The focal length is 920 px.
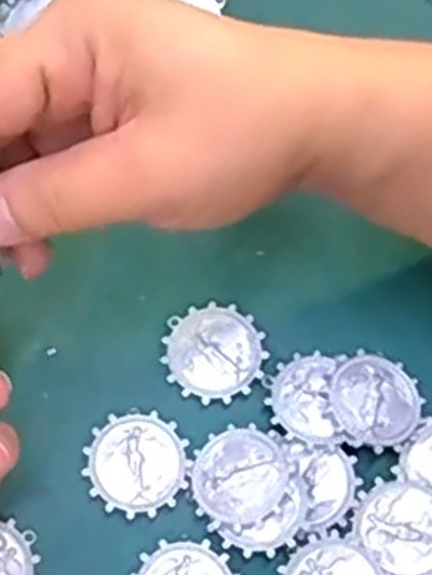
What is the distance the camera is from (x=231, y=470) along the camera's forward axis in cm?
29.3

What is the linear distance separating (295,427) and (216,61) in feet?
0.413

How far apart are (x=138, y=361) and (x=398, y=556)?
0.104 m

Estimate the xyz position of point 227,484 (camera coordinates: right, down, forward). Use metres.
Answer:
(0.003, 0.063, 0.291)

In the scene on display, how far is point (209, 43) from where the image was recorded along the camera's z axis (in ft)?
0.770

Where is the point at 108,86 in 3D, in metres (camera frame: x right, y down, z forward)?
(-0.027, -0.050, 0.229)

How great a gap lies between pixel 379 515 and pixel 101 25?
6.85 inches

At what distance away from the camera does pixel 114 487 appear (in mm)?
292

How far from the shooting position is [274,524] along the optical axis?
287mm

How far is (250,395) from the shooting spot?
1.008ft

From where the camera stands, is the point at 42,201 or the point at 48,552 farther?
the point at 48,552

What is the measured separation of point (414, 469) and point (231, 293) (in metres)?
0.084

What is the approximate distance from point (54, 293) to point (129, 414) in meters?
0.052

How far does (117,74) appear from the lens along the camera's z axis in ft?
0.747

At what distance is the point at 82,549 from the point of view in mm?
289

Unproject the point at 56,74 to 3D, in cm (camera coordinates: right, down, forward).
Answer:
(-4.0, -5.3, 22.7)

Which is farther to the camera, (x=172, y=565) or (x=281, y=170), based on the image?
(x=172, y=565)

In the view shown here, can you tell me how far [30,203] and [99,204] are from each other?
1.9 centimetres

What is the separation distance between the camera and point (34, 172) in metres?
0.237

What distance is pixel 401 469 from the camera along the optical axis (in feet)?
0.995
